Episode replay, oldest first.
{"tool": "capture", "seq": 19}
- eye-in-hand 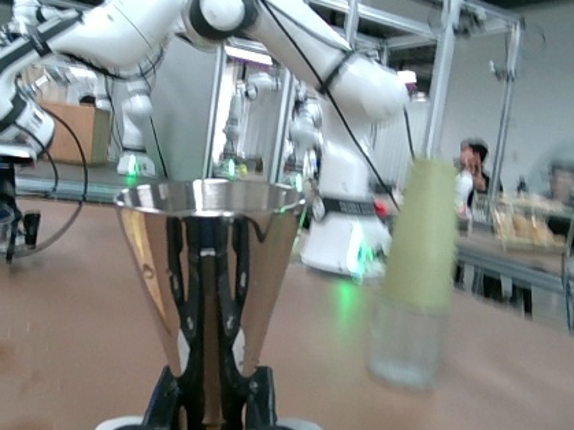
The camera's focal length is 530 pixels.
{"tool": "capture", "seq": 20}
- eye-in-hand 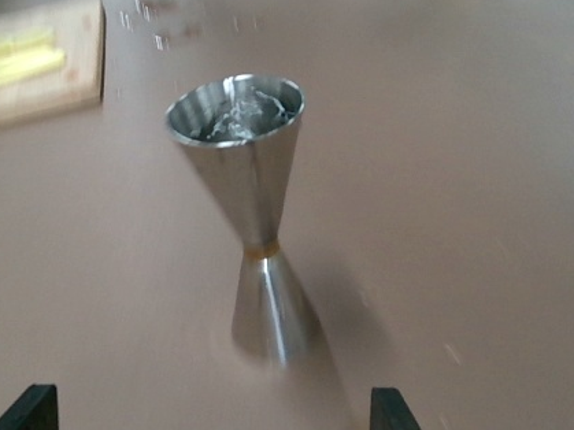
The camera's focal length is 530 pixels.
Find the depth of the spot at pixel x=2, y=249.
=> 31.5 centimetres.
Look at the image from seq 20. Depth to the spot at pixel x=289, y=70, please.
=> 48.1 centimetres.
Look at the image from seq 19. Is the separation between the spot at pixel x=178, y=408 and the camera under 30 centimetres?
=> Yes.
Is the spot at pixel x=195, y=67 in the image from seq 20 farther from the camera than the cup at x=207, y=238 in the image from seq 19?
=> Yes.
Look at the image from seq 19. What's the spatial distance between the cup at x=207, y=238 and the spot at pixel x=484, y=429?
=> 47.2 centimetres.
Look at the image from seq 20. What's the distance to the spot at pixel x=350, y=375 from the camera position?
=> 22.1 centimetres.
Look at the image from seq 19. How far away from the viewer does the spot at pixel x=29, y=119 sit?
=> 79.8 centimetres.
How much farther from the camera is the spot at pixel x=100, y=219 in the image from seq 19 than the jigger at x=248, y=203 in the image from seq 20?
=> 112.6 centimetres.
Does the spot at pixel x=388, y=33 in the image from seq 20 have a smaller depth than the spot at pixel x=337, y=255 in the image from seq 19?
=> Yes.
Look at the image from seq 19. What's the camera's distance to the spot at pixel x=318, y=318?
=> 75.1 centimetres.
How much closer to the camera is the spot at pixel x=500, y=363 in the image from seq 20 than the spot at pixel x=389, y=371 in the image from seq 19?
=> 34.1 centimetres.
